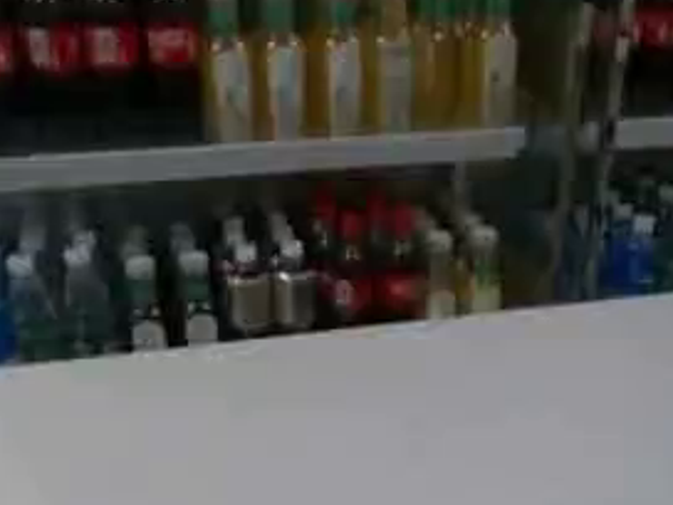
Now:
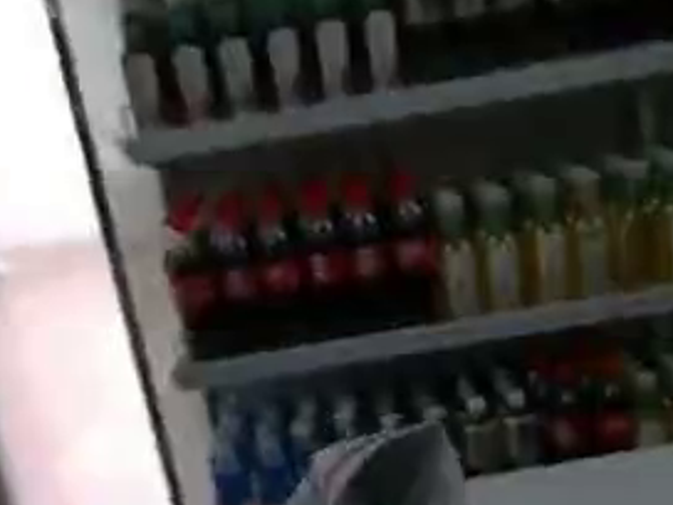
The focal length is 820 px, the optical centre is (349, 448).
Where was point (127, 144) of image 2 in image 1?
out of view
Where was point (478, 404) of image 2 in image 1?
[248, 253]
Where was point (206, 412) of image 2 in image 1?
out of view
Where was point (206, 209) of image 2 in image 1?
out of view
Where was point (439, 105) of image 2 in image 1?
out of view
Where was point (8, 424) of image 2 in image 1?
out of view
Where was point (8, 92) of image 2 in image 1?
out of view
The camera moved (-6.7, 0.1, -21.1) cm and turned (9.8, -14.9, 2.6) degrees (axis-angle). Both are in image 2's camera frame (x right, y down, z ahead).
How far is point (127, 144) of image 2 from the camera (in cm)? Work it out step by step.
In image 1: out of view, so can't triangulate
Depth: about 124.9 cm
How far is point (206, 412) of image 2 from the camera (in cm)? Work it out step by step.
In image 1: out of view, so can't triangulate
Depth: about 169.6 cm
